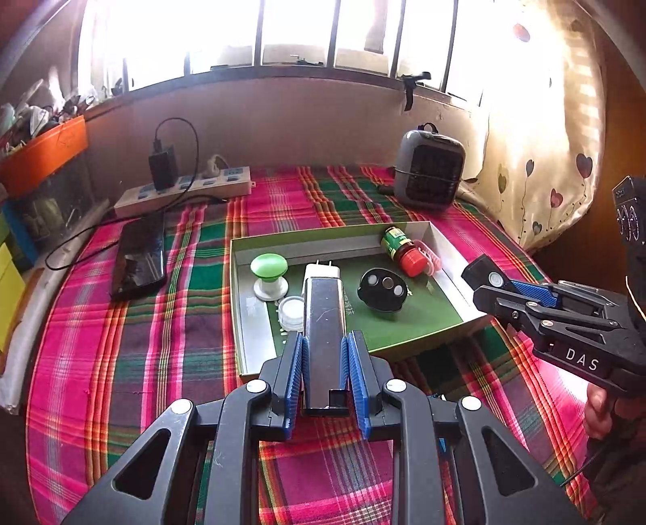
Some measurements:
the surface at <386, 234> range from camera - 276mm
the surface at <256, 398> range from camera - 71mm
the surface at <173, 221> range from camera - 317mm
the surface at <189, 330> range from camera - 197mm
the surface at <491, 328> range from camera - 223mm
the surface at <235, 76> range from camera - 332mm
